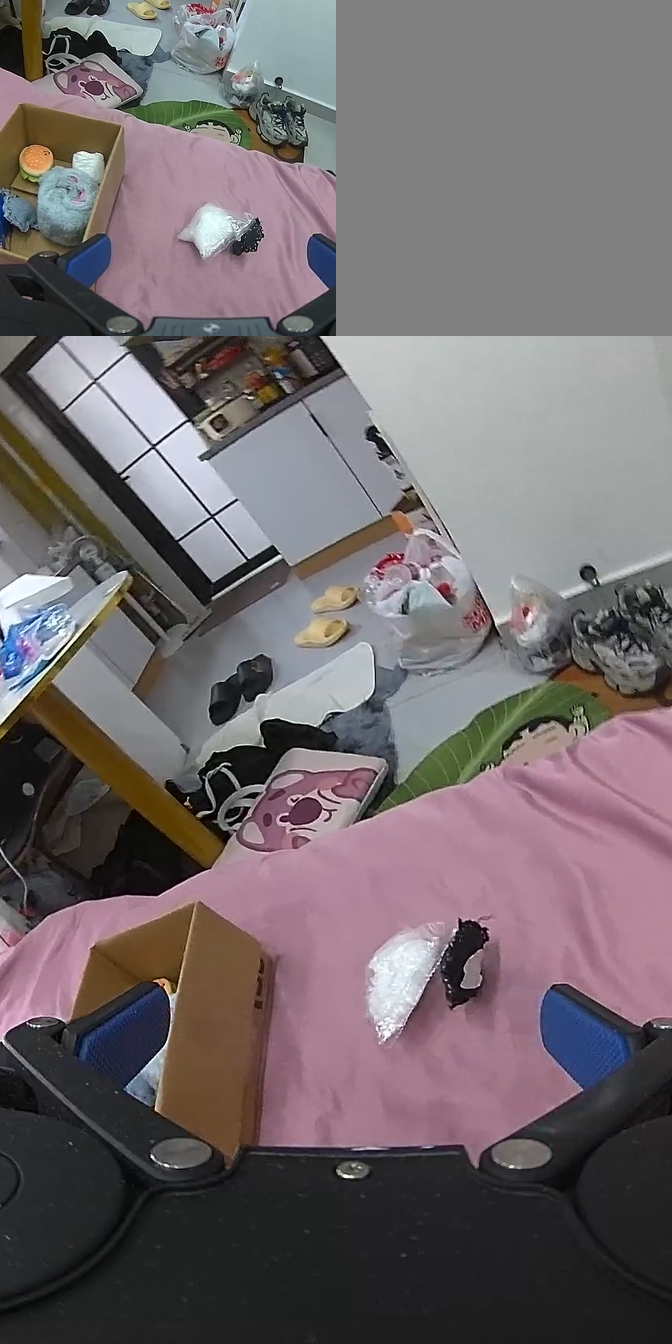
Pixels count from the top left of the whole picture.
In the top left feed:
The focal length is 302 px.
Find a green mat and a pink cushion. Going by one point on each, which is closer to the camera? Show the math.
Green mat: pixel (197, 117), depth ≈ 118.6 cm
Pink cushion: pixel (92, 85), depth ≈ 99.2 cm
Depths: 99.2 < 118.6
Closer: pink cushion
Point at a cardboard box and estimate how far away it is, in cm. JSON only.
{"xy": [108, 178], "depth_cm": 30.5}
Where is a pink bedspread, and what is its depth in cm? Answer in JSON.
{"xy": [213, 178], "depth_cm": 44.7}
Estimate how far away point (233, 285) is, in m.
0.350
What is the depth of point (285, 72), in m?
1.338
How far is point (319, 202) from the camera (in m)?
0.468
